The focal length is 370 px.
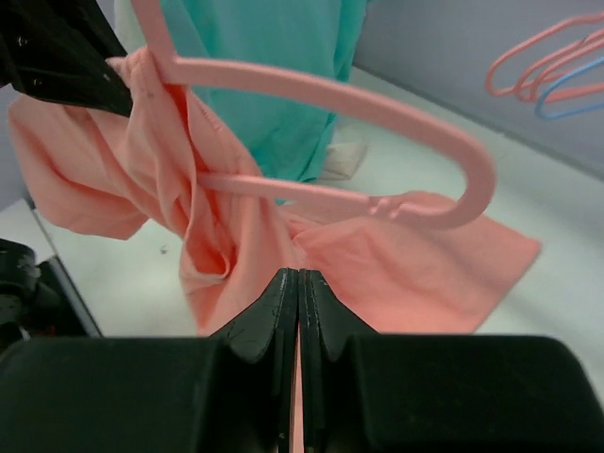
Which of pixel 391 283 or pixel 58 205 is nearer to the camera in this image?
pixel 58 205

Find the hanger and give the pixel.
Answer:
(378, 106)

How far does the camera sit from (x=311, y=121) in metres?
0.621

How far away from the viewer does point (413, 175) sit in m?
0.621

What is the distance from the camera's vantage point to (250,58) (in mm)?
480

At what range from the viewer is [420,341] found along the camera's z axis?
0.033 metres

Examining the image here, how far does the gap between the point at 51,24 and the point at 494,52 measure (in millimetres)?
618

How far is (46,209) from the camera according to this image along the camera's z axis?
1.261 ft

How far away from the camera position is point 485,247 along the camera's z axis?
0.523 m

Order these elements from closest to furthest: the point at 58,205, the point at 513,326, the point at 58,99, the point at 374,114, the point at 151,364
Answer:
the point at 151,364 < the point at 374,114 < the point at 58,99 < the point at 58,205 < the point at 513,326

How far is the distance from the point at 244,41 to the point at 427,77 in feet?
1.397

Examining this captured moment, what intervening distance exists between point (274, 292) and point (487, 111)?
69.8cm

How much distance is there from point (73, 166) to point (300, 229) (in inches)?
12.35

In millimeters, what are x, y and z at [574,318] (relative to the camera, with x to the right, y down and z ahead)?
(340, 116, 454)

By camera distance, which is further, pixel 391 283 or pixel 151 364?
pixel 391 283

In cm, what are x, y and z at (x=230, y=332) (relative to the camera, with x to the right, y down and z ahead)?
(-1.5, 2.4, 8.3)

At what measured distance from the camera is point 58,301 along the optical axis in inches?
21.55

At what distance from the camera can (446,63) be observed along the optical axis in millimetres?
676
